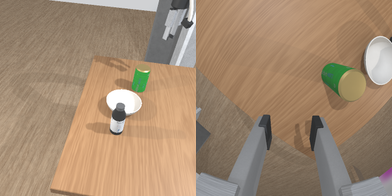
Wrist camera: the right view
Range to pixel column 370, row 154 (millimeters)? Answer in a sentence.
The range from the camera to pixel column 370, row 154 is 1812 millimeters.
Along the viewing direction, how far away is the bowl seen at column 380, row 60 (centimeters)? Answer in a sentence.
The z-distance from the camera to the bowl seen at column 380, row 60 is 28.8 centimeters.
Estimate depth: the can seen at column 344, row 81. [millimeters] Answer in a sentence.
Relative to the camera, the can seen at column 344, row 81 sits at a depth of 189 millimeters.
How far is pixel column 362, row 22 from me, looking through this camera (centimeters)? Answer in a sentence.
Along the camera's viewing axis, pixel column 362, row 22 is 24.7 centimeters out.
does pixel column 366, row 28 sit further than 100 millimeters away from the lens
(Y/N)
Y
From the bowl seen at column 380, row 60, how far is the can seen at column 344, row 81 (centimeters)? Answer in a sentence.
The direct distance between the bowl seen at column 380, row 60 and the can seen at column 344, row 81 works out to 24.1 centimeters.
